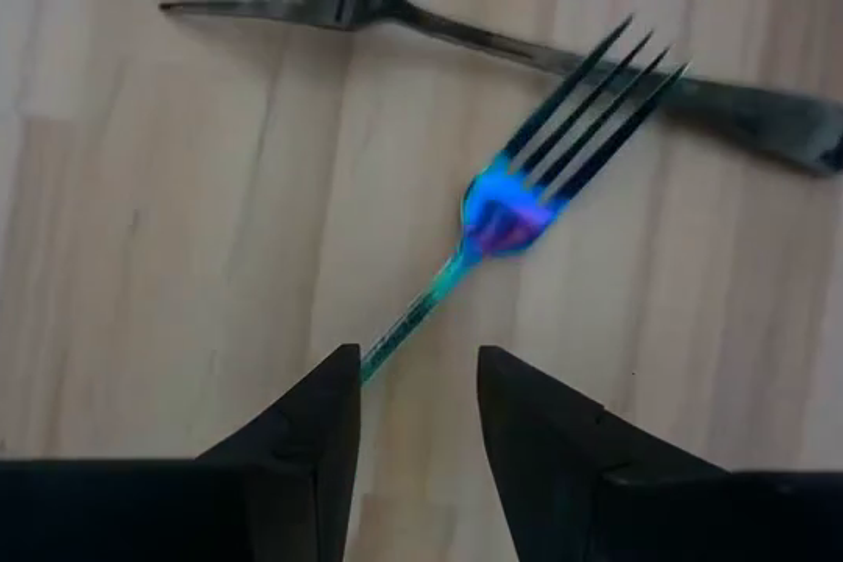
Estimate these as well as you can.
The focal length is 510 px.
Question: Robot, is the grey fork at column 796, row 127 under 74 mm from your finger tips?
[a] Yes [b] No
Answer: [b]

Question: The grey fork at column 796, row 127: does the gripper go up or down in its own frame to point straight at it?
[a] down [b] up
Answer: [b]

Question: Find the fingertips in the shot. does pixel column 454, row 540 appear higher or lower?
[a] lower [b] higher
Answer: [a]

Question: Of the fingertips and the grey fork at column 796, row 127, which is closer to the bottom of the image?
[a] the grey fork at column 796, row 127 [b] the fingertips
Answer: [b]

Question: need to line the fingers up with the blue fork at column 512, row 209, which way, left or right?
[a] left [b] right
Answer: [b]

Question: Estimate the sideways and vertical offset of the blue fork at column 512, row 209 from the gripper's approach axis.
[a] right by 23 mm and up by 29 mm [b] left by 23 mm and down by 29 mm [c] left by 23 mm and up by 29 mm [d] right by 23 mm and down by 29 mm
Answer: [a]

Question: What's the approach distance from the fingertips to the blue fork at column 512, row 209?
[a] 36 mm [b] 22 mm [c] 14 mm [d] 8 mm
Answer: [a]

